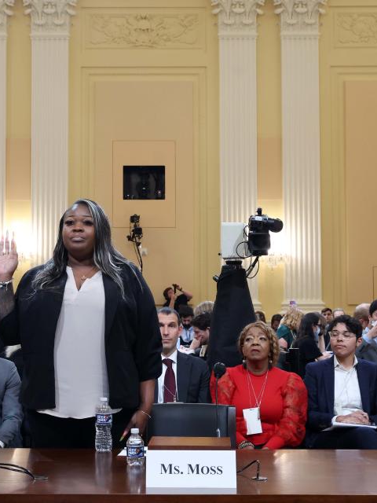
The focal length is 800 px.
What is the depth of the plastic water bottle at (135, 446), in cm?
295.3
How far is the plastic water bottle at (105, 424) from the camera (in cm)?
315.6
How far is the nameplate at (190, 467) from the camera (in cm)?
257.0
